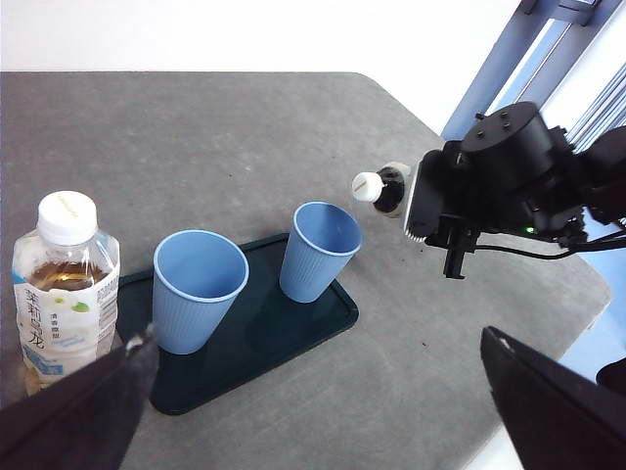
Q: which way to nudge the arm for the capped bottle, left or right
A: right
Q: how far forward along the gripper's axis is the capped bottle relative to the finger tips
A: 32.0cm
